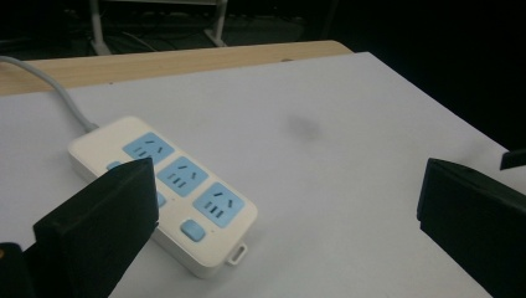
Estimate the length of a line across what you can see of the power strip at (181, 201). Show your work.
Physical span ≈ 17.7 cm
Edge pixels: (98, 128), (243, 256)
Apparent span = √((243 - 98)² + (256 - 128)²) = 193 px
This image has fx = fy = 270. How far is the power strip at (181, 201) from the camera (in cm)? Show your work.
Distance from the camera = focal length × physical span / apparent span = 270 × 17.7 / 193 = 24.8 cm
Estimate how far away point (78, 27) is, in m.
1.567
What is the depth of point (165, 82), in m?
0.365
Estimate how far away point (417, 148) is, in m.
0.437
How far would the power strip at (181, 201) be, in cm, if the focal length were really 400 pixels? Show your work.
Distance from the camera = focal length × physical span / apparent span = 400 × 17.7 / 193 = 36.7 cm
